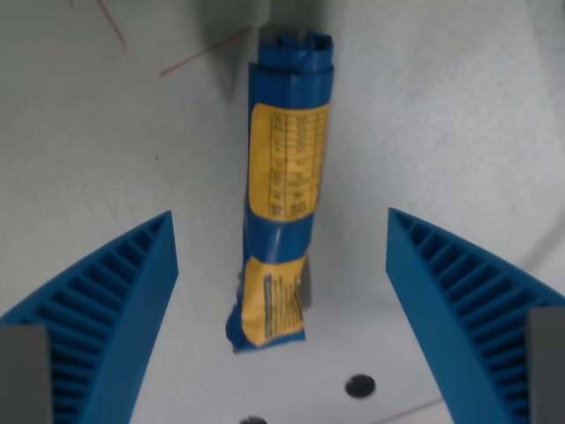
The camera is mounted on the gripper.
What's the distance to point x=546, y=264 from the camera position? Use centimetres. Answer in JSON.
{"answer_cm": 28.5}
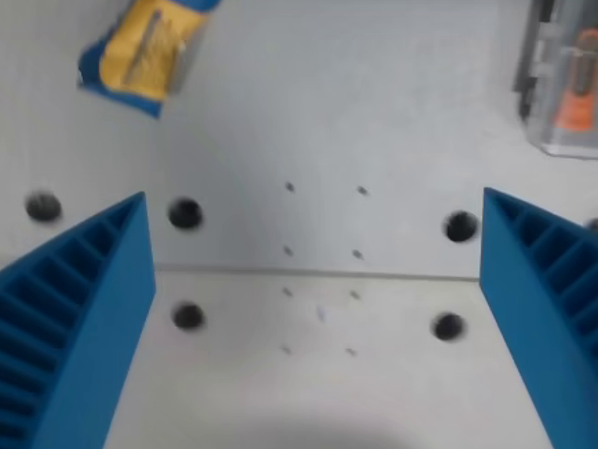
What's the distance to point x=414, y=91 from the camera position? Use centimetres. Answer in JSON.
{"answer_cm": 39.7}
